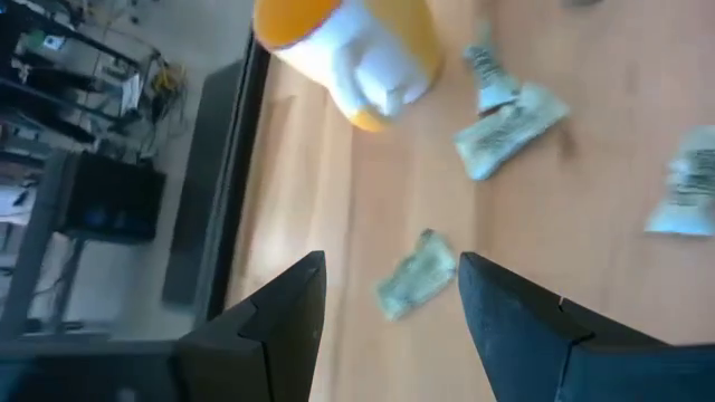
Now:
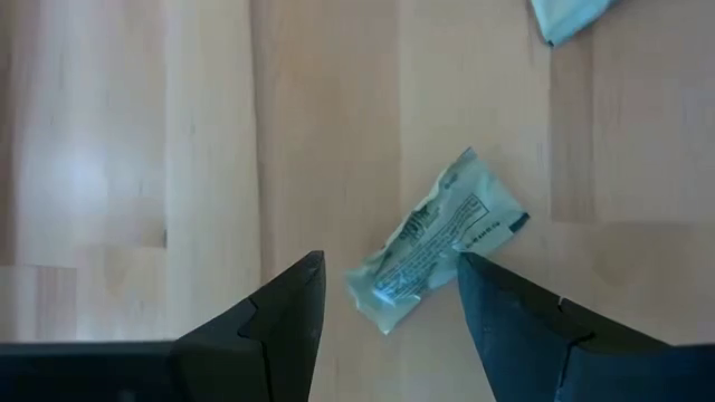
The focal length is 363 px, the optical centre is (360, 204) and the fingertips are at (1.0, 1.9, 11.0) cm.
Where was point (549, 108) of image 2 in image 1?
[473, 212]
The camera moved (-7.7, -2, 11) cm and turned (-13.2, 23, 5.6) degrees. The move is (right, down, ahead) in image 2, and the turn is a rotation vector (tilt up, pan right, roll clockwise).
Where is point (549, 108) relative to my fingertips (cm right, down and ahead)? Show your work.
Match in image 1: (473, 212)
Lens distortion: small
With the camera's turn undone = (473, 212) rotated by (13.2, -23, -5.6) degrees = (320, 124)
Disparity in x = 320 - 549 = -229 px
Pixels from centre = 320 - 360 = -40 px
Depth = (focal length * move right - pixels from centre * move ahead) / disparity = (363 * (-7.7) - (-40) * 11) / (-229) = (-2795.1 - (-440)) / (-229) = -2355.1 / (-229) = 10.3 cm
Right of the camera = (x - centre x) * depth / focal length = (549 - 360) * 10.3 / 363 = 5.4 cm
Down from the camera = (y - centre y) * depth / focal length = (108 - 204) * 10.3 / 363 = -2.7 cm
From the fingertips = (right, down, depth) - fingertips = (5.4, -2.7, 10.3) - (1.0, 1.9, 11.0) = (4.4, -4.6, -0.7) cm
Between the fingers? no
